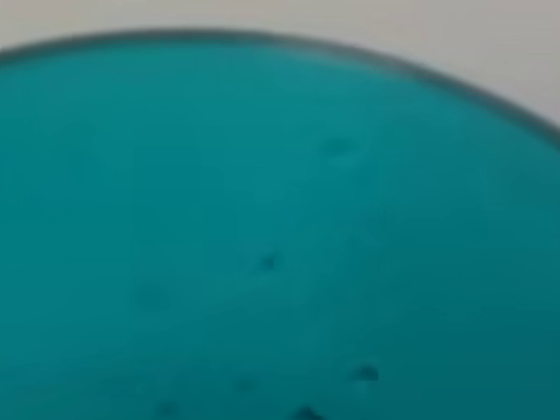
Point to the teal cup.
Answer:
(156, 412)

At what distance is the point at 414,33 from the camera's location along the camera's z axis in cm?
24.9

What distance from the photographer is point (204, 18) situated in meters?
0.25

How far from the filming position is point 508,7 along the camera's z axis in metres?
0.26

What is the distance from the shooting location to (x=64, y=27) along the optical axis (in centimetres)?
24.4
